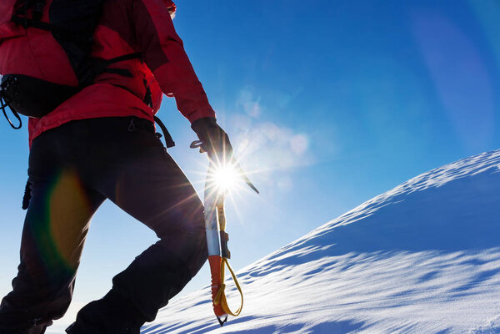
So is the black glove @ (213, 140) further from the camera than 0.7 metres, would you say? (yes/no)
yes
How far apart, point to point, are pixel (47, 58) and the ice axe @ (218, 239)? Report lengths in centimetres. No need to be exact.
They're about 78 centimetres apart.
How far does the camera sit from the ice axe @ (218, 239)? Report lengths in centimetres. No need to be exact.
It's about 119 centimetres away.
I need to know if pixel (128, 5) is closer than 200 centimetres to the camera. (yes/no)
yes
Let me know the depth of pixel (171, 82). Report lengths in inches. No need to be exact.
54 inches or so.
